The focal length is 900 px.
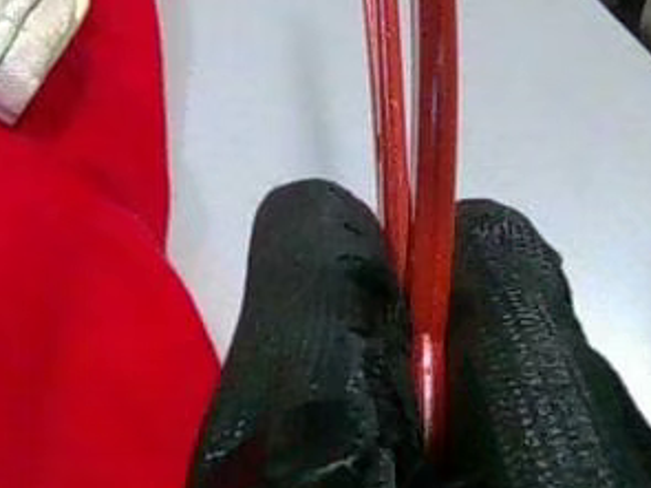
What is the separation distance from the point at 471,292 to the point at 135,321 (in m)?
0.132

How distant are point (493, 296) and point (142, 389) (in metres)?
0.123

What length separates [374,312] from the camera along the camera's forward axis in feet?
0.225

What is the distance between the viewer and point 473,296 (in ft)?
0.237

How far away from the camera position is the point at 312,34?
38.2cm

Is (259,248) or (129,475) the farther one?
(129,475)

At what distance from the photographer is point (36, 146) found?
239 millimetres

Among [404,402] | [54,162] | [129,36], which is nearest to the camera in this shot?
[404,402]

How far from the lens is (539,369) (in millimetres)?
64

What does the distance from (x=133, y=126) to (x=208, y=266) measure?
0.062 meters

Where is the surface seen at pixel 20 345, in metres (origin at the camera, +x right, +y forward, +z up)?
(-0.060, 0.176, -0.020)

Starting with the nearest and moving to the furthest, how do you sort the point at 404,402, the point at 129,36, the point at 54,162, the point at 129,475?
the point at 404,402 < the point at 129,475 < the point at 54,162 < the point at 129,36

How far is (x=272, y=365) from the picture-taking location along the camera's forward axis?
64 millimetres

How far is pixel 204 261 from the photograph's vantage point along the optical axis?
0.260 metres

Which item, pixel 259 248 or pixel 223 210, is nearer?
pixel 259 248

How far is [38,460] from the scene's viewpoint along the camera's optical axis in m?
0.161

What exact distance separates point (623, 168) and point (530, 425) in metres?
0.281

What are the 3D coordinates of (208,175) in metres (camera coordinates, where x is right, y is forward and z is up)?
(-0.039, 0.292, 0.023)

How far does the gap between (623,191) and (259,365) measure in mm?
271

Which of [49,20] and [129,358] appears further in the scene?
[49,20]

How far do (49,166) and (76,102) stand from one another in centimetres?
5.7

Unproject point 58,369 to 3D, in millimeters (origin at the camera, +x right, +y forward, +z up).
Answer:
(-52, 176, -24)

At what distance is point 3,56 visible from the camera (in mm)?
236
